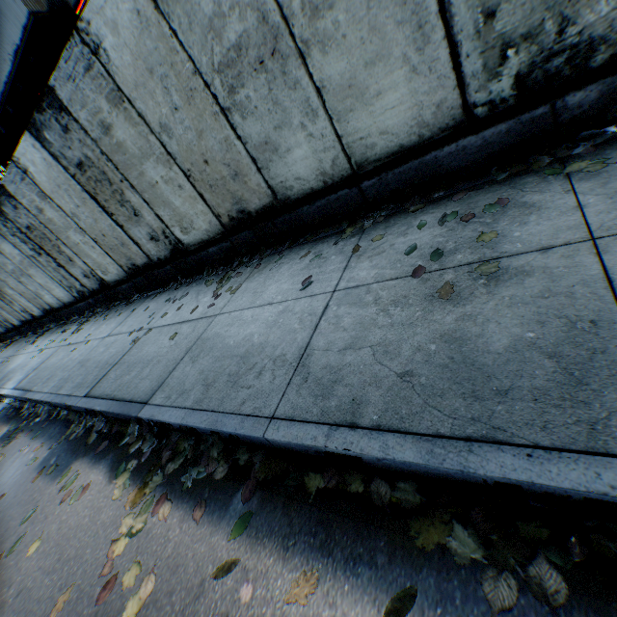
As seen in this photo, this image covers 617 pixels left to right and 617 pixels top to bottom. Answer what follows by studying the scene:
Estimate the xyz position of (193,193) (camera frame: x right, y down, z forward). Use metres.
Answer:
(-1.79, -1.79, 4.79)

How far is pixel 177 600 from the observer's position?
5.64ft

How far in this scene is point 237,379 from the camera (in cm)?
268

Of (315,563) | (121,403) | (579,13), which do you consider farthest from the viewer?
(121,403)

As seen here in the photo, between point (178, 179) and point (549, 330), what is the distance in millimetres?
4949

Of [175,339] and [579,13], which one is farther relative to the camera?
[175,339]

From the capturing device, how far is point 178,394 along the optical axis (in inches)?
119

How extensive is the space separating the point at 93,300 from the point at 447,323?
33.2 feet

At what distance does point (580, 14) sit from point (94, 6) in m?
4.69

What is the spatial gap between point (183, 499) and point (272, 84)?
398cm

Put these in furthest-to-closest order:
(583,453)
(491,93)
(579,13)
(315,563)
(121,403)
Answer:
(121,403) > (491,93) > (579,13) > (315,563) > (583,453)

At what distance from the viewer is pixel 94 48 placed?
3777 mm

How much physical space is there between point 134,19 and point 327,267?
11.3 feet

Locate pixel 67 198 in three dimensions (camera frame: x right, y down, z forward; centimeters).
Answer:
(-476, -218, 611)

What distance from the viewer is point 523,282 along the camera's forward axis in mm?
1866

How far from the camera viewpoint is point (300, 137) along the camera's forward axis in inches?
141

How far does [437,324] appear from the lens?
1973mm

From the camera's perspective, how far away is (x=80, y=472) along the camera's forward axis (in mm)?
3270

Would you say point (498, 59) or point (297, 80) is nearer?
point (498, 59)

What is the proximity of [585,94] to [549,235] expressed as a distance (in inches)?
56.9

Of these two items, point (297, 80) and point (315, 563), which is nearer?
point (315, 563)

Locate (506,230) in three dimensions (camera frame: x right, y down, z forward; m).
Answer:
(1.48, -0.58, 2.31)

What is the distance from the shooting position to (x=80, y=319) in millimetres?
9953
